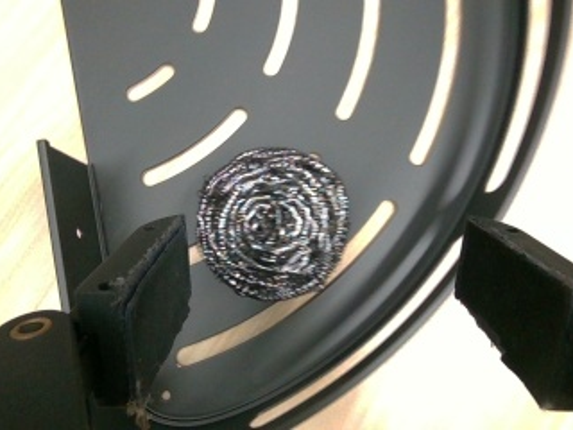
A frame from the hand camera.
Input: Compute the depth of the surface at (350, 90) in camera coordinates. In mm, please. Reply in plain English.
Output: It's roughly 186 mm from the lens.
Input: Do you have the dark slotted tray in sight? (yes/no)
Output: Yes
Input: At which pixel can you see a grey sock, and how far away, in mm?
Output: I can't answer that: there isn't a grey sock in the photo.
